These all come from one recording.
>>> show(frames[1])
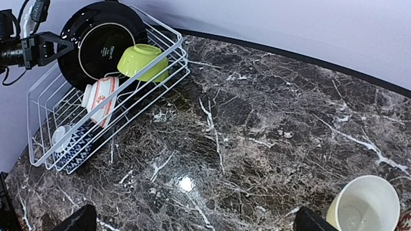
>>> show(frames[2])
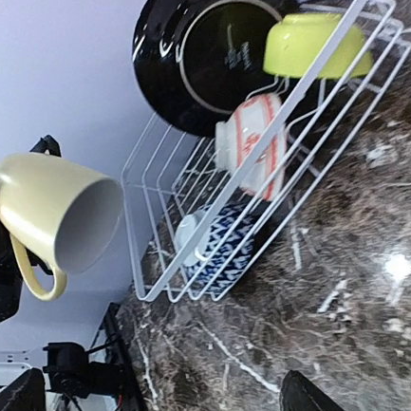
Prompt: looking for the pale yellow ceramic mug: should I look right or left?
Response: left

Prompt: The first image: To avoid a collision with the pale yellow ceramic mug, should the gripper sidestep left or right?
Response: left

